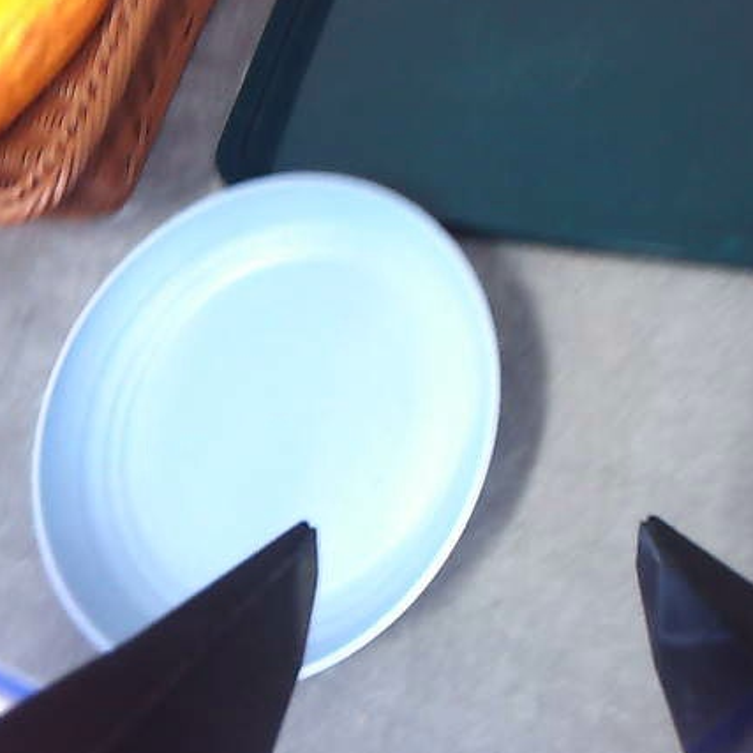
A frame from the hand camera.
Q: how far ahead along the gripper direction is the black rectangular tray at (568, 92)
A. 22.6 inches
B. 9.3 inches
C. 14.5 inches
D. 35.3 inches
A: B. 9.3 inches
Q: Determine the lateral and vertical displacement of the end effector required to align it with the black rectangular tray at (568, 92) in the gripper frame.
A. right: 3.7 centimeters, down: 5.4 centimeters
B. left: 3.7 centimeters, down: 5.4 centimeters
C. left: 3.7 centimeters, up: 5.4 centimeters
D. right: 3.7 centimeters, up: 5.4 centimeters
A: D. right: 3.7 centimeters, up: 5.4 centimeters
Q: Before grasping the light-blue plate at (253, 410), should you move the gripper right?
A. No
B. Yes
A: A. No
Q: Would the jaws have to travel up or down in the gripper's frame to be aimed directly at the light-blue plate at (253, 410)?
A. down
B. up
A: A. down
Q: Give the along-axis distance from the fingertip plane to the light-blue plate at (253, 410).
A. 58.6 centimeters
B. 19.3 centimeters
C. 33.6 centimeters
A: B. 19.3 centimeters
